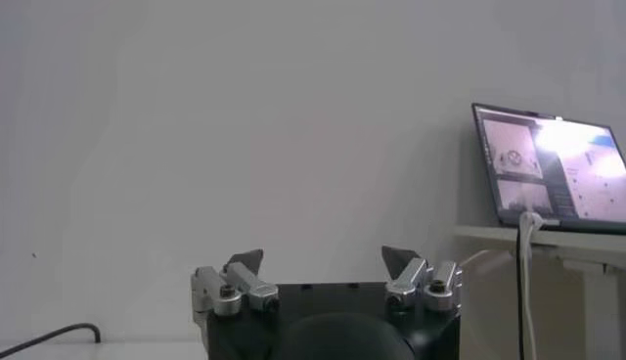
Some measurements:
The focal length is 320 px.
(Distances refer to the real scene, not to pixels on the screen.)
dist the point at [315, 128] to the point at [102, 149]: 38.0 cm
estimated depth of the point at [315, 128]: 64.3 cm
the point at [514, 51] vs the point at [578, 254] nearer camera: the point at [578, 254]
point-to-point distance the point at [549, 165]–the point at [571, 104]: 26.7 cm
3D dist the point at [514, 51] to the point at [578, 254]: 53.3 cm
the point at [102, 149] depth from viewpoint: 54.4 cm
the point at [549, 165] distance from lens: 69.2 cm
